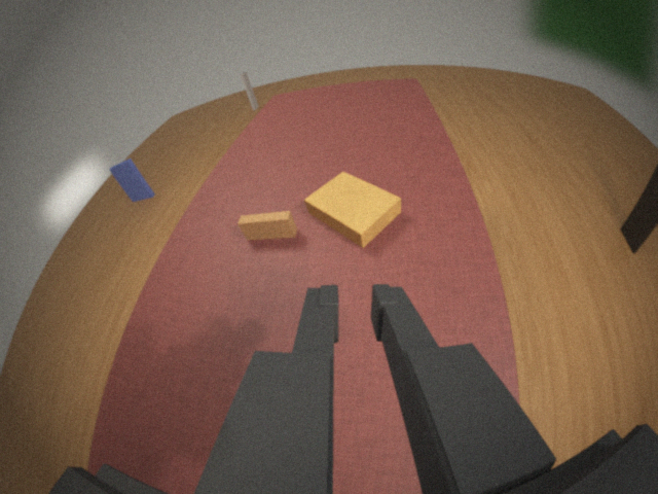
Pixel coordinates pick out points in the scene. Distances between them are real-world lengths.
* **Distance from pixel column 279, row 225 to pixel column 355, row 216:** 10.3 centimetres
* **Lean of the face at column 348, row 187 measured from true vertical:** 90 deg
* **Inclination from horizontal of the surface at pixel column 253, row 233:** 90 deg
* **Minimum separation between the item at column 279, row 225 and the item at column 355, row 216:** 3.1 centimetres
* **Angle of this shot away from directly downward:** 41 deg
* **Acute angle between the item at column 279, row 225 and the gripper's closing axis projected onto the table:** 5 deg
